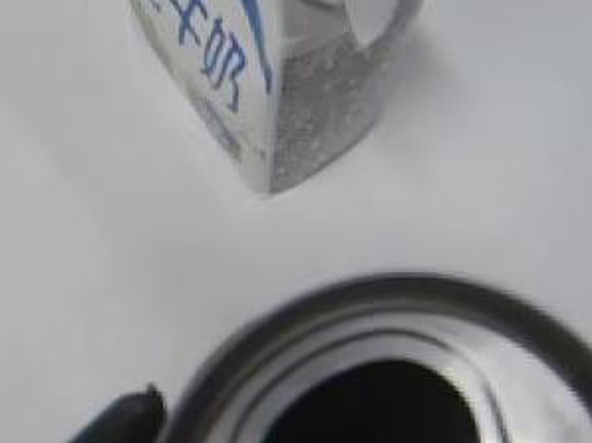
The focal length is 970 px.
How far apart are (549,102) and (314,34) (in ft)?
0.406

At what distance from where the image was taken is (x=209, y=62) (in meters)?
0.211

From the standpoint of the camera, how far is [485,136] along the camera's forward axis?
0.270 meters

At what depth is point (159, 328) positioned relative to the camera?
0.816 feet

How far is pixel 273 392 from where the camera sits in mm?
89

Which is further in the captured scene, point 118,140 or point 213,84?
point 118,140

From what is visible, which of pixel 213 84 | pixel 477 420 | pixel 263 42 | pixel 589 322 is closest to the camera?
pixel 477 420

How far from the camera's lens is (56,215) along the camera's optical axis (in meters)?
0.257

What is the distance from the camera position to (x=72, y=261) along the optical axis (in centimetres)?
25.4

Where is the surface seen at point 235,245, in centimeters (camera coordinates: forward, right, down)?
(25.7, -1.6, 0.6)

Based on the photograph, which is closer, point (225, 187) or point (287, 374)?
point (287, 374)

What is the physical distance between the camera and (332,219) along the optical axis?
26.0 centimetres

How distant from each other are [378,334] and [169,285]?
167mm

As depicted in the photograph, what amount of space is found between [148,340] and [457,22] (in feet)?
0.412

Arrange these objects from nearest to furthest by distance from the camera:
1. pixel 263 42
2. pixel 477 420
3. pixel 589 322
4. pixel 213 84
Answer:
pixel 477 420
pixel 263 42
pixel 213 84
pixel 589 322

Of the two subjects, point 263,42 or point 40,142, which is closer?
point 263,42

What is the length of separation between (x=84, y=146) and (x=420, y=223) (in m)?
0.091

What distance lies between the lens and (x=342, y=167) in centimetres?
26.5

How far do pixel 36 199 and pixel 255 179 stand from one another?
57 millimetres

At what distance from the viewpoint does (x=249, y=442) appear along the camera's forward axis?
0.088 m

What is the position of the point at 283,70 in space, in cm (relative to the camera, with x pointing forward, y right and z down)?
(18.1, -0.2, -2.8)

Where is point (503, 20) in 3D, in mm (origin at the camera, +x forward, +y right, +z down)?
(282, 61, -59)
